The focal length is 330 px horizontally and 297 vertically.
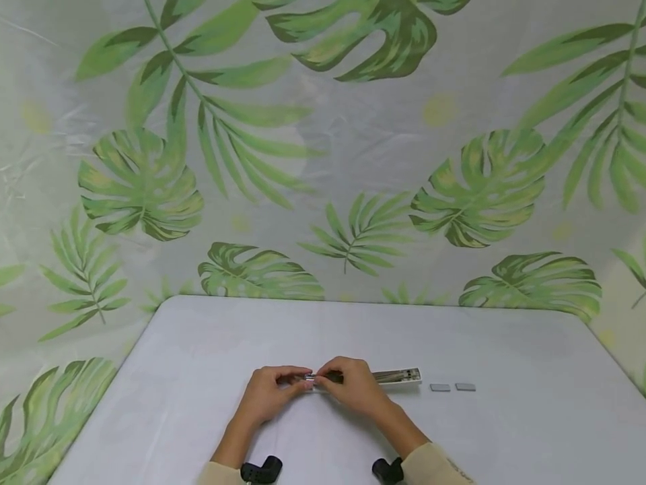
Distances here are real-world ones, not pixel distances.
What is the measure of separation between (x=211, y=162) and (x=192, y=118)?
0.084m

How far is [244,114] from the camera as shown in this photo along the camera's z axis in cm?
51.6

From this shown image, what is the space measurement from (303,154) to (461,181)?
0.285m

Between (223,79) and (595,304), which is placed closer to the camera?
(223,79)

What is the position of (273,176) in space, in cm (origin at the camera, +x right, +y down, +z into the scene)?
(-8.9, -13.0, 57.4)

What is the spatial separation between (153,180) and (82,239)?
0.160 meters

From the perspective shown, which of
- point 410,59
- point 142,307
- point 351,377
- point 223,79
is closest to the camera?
point 410,59

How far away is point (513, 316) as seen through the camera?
2.580 ft

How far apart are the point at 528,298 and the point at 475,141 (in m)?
0.459

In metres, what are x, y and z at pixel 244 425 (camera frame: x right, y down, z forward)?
(-0.121, 0.311, 0.492)

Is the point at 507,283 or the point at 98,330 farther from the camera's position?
the point at 507,283

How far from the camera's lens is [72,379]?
0.491 metres

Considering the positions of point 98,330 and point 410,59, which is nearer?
point 410,59

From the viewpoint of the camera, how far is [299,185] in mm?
580

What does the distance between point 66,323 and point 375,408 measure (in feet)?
1.627

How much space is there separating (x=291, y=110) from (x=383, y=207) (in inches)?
9.64

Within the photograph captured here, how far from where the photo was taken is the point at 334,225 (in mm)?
635

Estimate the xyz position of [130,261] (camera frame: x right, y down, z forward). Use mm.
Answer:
(-403, 43, 662)

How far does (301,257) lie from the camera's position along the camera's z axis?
694 millimetres

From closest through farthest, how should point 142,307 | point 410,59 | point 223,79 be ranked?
point 410,59
point 223,79
point 142,307

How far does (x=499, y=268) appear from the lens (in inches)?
28.02

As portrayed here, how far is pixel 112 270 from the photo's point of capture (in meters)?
0.600

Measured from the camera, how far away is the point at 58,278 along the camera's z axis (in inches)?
18.52
